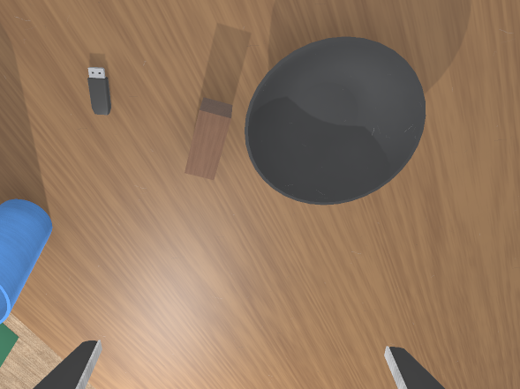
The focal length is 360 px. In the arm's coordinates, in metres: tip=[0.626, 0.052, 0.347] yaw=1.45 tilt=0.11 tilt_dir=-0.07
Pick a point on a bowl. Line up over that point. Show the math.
Bowl: at (335, 120)
Going straight down, the gripper lands at: (243, 113)
Gap right in the image ≈ 0.089 m
Gap up in the image ≈ -0.005 m
Image right, in the arm's axes = (cos(yaw), sin(yaw)) = (cos(1.45), sin(1.45)) = (0.121, 0.993)
Image up, in the arm's axes = (-sin(yaw), cos(yaw)) = (-0.993, 0.121)
Move = gap right * image right + gap up * image up = 0.089 * (0.121, 0.993) + (-0.005) * (-0.993, 0.121) = (0.016, 0.088) m
Target = tip + move = (0.626, 0.052) + (0.016, 0.088) = (0.642, 0.140) m
Distance to move = sqrt(0.016^2 + 0.088^2) = 0.089 m
Lined up before moving (within 0.02 m)? 0.089 >= 0.02, so no
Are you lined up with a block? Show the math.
Block: at (208, 138)
Going straight down, the gripper lands at: (243, 113)
Gap right in the image ≈ -0.031 m
Gap up in the image ≈ -0.011 m
Image right, in the arm's axes = (cos(yaw), sin(yaw)) = (cos(1.45), sin(1.45)) = (0.121, 0.993)
Image up, in the arm's axes = (-sin(yaw), cos(yaw)) = (-0.993, 0.121)
Move = gap right * image right + gap up * image up = -0.031 * (0.121, 0.993) + (-0.011) * (-0.993, 0.121) = (0.007, -0.032) m
Target = tip + move = (0.626, 0.052) + (0.007, -0.032) = (0.633, 0.020) m
Distance to move = sqrt(0.007^2 + (-0.032)^2) = 0.033 m
Lined up (within 0.02 m)? 0.033 >= 0.02, so no
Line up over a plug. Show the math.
Plug: at (99, 91)
Going straight down, the gripper lands at: (243, 113)
Gap right in the image ≈ -0.135 m
Gap up in the image ≈ 0.025 m
Image right, in the arm's axes = (cos(yaw), sin(yaw)) = (cos(1.45), sin(1.45)) = (0.121, 0.993)
Image up, in the arm's axes = (-sin(yaw), cos(yaw)) = (-0.993, 0.121)
Move = gap right * image right + gap up * image up = -0.135 * (0.121, 0.993) + 0.025 * (-0.993, 0.121) = (-0.041, -0.131) m
Target = tip + move = (0.626, 0.052) + (-0.041, -0.131) = (0.585, -0.079) m
Distance to move = sqrt((-0.041)^2 + (-0.131)^2) = 0.137 m
Lined up before moving (within 0.02 m)? 0.137 >= 0.02, so no
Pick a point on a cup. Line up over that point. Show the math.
Cup: at (0, 258)
Going straight down, the gripper lands at: (243, 113)
Gap right in the image ≈ -0.223 m
Gap up in the image ≈ -0.108 m
Image right, in the arm's axes = (cos(yaw), sin(yaw)) = (cos(1.45), sin(1.45)) = (0.121, 0.993)
Image up, in the arm's axes = (-sin(yaw), cos(yaw)) = (-0.993, 0.121)
Move = gap right * image right + gap up * image up = -0.223 * (0.121, 0.993) + (-0.108) * (-0.993, 0.121) = (0.080, -0.235) m
Target = tip + move = (0.626, 0.052) + (0.080, -0.235) = (0.706, -0.183) m
Distance to move = sqrt(0.080^2 + (-0.235)^2) = 0.248 m
Lined up before moving (within 0.02 m)? 0.248 >= 0.02, so no
